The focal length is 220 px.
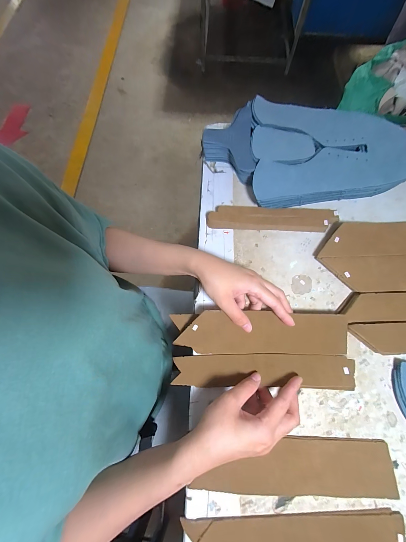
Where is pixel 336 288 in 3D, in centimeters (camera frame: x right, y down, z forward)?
(20.4, 2.6, 33.2)

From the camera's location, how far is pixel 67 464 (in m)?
0.159

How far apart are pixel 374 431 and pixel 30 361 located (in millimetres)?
385

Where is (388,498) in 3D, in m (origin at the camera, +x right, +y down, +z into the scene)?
(0.215, 0.263, 0.252)

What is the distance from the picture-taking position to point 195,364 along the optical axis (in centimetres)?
29.5

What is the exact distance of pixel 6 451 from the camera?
13.4cm

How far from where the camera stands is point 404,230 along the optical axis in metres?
0.352

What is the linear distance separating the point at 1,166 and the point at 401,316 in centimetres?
47.8

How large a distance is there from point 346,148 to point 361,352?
0.342 meters

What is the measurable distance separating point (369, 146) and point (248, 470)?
1.729 ft

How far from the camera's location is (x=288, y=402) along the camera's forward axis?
244 millimetres

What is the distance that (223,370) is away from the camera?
28.8 centimetres

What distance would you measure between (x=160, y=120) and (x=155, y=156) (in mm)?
280

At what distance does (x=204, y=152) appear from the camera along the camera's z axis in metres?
0.404

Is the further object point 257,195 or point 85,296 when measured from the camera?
point 257,195

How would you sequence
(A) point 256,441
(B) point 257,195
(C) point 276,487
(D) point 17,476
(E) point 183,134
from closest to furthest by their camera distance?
(D) point 17,476 < (A) point 256,441 < (C) point 276,487 < (B) point 257,195 < (E) point 183,134

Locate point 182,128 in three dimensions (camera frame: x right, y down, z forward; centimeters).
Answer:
(-15.2, -104.4, 159.4)

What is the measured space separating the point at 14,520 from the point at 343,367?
0.347m

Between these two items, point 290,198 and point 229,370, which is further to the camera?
point 290,198

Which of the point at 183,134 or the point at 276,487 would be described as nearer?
the point at 276,487

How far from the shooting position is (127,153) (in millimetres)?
1716

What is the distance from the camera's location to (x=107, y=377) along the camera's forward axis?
212mm

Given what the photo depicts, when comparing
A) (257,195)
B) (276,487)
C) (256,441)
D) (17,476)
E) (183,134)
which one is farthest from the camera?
(183,134)
